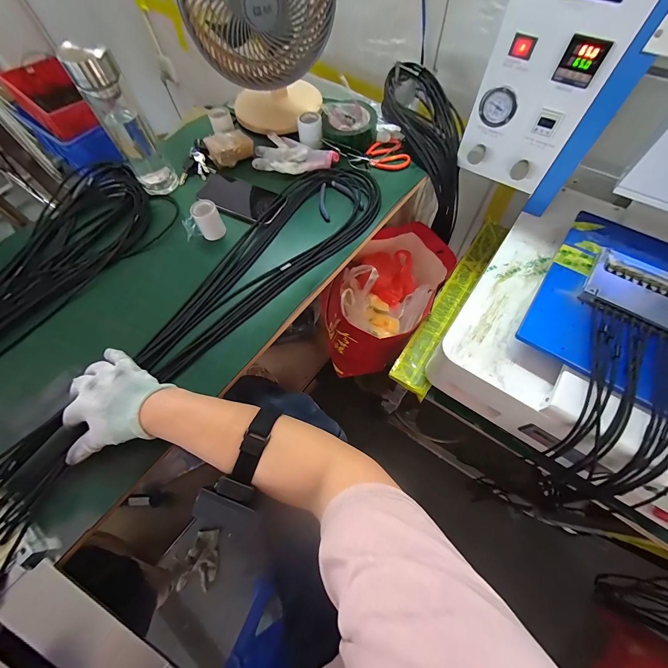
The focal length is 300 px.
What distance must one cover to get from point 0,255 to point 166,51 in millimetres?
1292

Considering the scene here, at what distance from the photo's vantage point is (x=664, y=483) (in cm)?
37.9

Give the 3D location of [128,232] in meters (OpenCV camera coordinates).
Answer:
(-0.356, -0.175, 0.523)

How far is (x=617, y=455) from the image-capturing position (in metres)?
0.413

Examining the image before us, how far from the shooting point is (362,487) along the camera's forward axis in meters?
0.261

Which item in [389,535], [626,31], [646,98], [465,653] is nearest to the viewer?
[465,653]

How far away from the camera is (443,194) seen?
25.35 inches

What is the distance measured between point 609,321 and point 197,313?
594 millimetres

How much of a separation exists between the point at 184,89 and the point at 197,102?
72mm

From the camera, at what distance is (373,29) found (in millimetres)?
732

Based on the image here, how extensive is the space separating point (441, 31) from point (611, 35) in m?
0.425

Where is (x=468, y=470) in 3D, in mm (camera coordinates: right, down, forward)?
(404, 408, 905)

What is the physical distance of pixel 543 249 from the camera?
56.4cm

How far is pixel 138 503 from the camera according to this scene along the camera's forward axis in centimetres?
71.6

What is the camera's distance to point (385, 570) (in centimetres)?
19.0

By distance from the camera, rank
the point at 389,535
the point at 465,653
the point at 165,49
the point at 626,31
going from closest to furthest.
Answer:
the point at 465,653 → the point at 389,535 → the point at 626,31 → the point at 165,49

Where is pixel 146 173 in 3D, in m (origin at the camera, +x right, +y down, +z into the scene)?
(-0.355, -0.303, 0.570)

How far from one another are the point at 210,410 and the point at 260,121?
670mm

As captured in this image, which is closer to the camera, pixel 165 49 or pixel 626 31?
pixel 626 31

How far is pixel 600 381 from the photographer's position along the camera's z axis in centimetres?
39.2

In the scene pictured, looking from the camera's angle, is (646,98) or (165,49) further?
(165,49)

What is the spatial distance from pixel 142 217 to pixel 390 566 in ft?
2.005

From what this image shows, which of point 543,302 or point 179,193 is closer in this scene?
point 543,302
